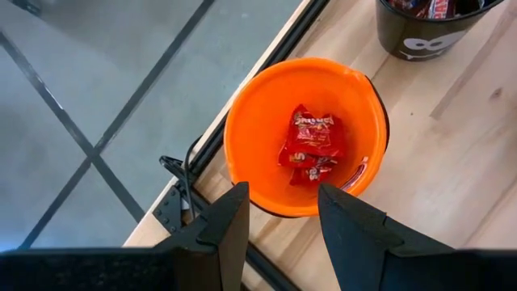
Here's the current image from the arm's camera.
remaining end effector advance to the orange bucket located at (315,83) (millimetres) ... 214
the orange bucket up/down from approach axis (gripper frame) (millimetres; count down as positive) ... -22
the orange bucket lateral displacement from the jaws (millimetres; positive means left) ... -52
